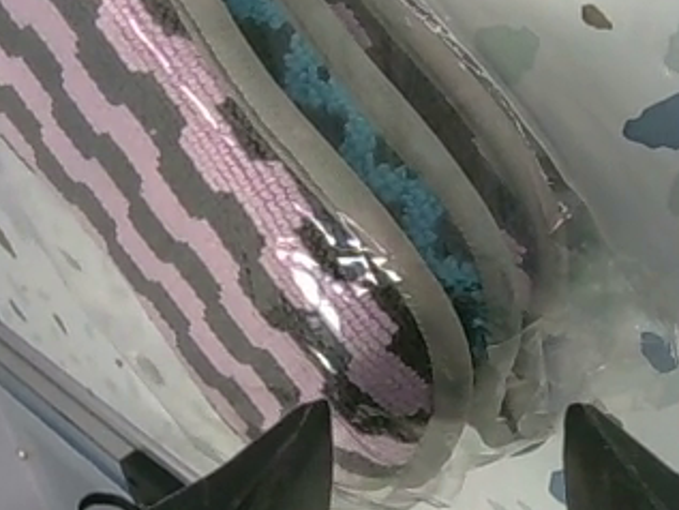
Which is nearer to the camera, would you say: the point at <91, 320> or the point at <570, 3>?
the point at <570, 3>
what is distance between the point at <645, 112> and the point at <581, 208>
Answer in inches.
1.0 inches
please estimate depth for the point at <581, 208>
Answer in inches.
6.4 inches
